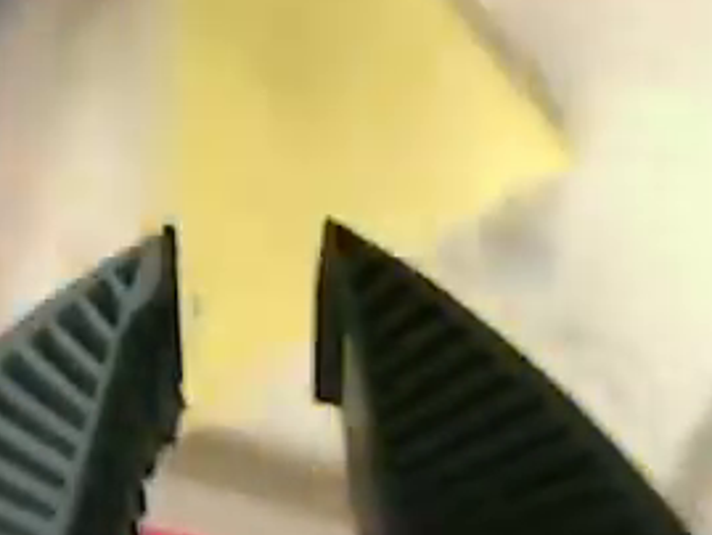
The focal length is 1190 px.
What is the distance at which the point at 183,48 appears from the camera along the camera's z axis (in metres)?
0.139

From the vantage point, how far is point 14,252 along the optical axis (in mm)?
149

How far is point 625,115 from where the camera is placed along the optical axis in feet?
0.470

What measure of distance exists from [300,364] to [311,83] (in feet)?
0.136

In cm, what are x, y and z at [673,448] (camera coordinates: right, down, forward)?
(4.4, 2.5, 17.2)

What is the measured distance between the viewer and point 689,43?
13.9 cm

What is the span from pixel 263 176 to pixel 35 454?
0.198 feet

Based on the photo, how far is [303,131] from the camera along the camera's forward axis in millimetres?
145

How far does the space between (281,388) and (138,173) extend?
1.45 inches

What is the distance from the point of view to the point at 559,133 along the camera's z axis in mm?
145

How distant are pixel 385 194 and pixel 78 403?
2.34 inches

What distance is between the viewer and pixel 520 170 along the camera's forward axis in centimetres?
14.8

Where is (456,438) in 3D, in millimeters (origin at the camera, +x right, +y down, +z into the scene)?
(8, 14, 99)

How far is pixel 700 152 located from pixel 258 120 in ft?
0.176

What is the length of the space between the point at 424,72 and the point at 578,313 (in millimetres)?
39

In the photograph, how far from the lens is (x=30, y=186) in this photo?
146mm

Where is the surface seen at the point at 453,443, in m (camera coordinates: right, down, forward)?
(0.008, 0.014, 0.098)

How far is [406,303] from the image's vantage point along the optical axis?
11.3 cm
